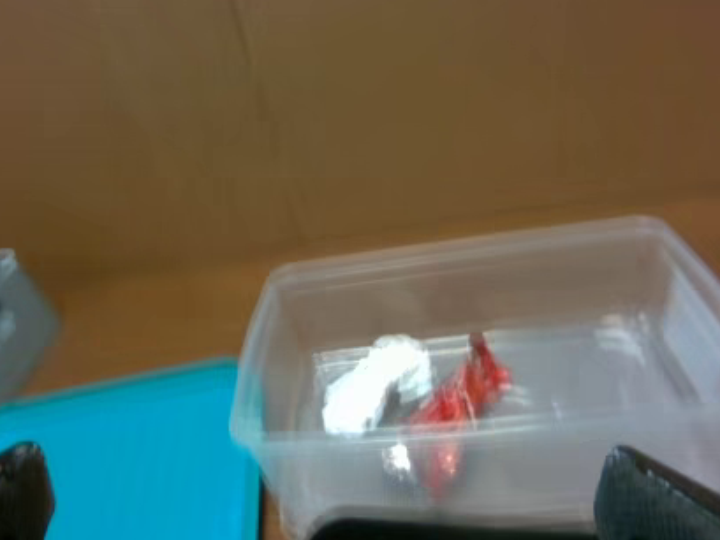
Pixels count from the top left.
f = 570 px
Operator: how far left or right do the fingers have to go to be in line with the teal tray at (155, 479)
Use a full sentence.
Robot: The off-center distance of the teal tray from the gripper centerline is 13.9 centimetres to the left.
Operator: How much up or down, in gripper terms, separates the jaws' aim from the teal tray? Use a full sentence.
Robot: Measured in the wrist cam image, the teal tray's vertical distance from the end effector's aim line is 28.6 centimetres down.
Operator: How far ahead, along the approach direction, is the teal tray from the gripper fingers? Use a full sentence.
Robot: The teal tray lies ahead of the gripper tips, along the gripper axis, by 28.5 centimetres.
